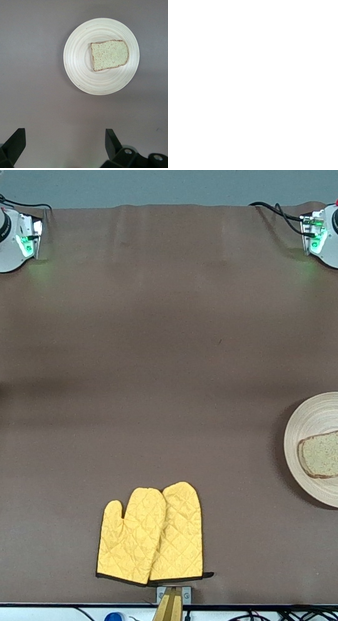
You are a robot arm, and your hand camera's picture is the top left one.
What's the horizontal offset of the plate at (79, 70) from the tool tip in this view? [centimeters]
3.5 to the right
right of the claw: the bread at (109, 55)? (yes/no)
Yes.
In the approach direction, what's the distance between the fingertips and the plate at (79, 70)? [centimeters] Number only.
41.5
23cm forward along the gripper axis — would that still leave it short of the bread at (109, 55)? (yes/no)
Yes.
